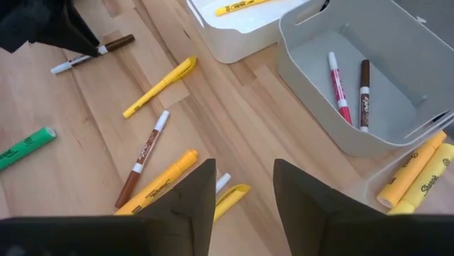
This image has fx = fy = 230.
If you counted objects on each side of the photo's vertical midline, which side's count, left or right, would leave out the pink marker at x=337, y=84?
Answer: Left
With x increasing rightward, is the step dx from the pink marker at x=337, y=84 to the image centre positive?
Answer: No
